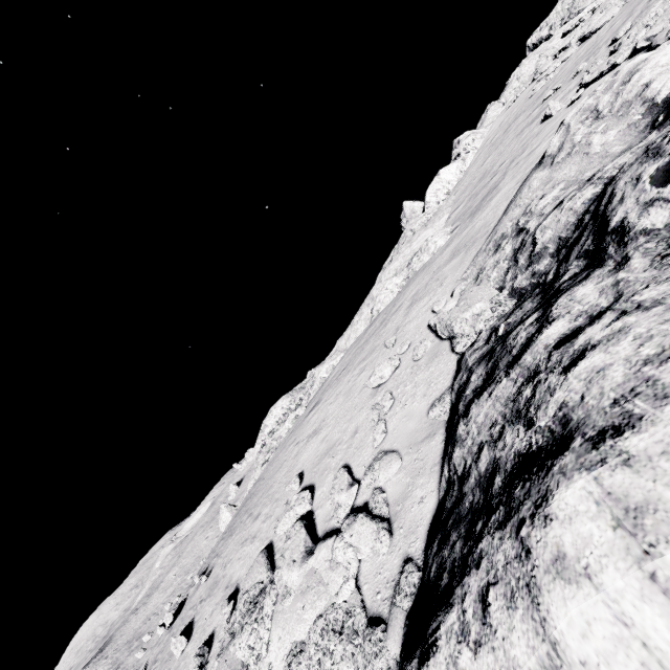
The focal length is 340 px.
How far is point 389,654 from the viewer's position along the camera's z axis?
425 centimetres

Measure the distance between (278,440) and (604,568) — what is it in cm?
1859

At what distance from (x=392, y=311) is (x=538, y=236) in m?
7.90

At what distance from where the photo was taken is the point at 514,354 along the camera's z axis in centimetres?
445

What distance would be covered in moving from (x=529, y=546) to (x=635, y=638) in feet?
2.47

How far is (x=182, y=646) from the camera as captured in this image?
9125 millimetres

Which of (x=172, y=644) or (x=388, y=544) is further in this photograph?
(x=172, y=644)

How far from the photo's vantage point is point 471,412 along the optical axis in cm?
474

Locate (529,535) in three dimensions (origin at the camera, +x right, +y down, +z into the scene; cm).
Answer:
(149, 153, 256)

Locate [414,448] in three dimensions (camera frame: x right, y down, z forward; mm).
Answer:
(1599, 2298, 6777)

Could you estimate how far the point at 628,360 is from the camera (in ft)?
8.75

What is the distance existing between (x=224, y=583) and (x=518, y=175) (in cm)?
1706

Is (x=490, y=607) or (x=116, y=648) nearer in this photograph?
(x=490, y=607)

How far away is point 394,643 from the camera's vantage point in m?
4.29

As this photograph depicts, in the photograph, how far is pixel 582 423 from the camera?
8.85 ft

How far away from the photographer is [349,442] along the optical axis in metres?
9.05

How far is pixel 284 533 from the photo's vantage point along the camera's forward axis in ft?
27.6

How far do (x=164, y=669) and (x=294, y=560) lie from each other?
23.1 ft

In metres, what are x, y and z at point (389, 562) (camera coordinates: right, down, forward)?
(0.88, 3.65, 5.36)

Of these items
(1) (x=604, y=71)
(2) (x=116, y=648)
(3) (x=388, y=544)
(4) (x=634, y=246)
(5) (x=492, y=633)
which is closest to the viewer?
(5) (x=492, y=633)

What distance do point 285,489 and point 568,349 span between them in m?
9.75

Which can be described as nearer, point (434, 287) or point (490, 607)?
point (490, 607)

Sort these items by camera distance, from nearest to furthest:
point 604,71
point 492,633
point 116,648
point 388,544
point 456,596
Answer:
point 492,633 → point 456,596 → point 388,544 → point 604,71 → point 116,648
